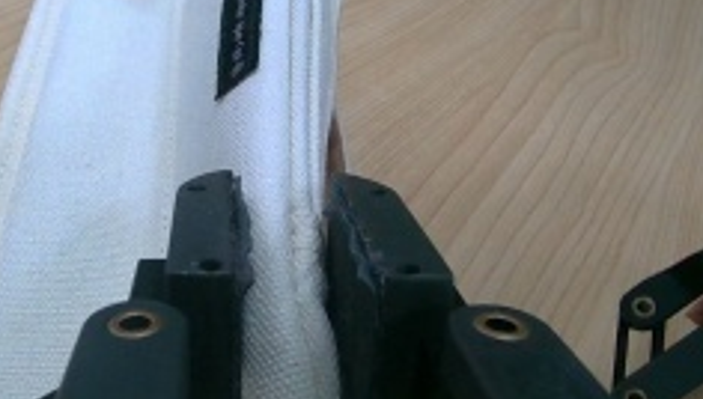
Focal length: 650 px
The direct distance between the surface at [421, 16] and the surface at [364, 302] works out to 27.0 cm.
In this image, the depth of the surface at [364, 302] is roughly 8.7 cm.
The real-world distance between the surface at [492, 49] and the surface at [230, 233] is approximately 27.1 cm.
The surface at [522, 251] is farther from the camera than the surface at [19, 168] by 6.7 cm.
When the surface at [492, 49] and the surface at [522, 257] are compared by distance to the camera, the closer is the surface at [522, 257].
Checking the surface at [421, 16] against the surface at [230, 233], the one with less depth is the surface at [230, 233].
